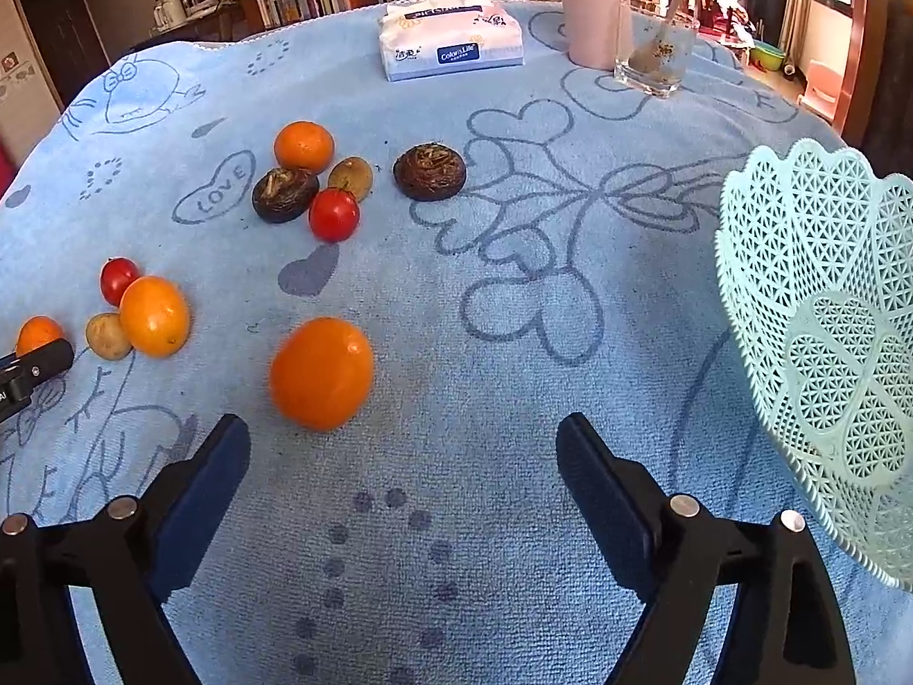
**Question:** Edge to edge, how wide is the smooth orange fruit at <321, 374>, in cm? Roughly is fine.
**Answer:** roughly 4 centimeters

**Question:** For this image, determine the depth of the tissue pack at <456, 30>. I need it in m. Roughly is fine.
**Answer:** roughly 0.31 meters

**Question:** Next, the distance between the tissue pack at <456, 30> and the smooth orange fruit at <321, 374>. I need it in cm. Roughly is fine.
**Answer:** roughly 32 centimeters

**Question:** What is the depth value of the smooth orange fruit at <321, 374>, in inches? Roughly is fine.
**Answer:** roughly 6 inches

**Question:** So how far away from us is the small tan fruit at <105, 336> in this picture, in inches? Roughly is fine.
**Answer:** roughly 7 inches

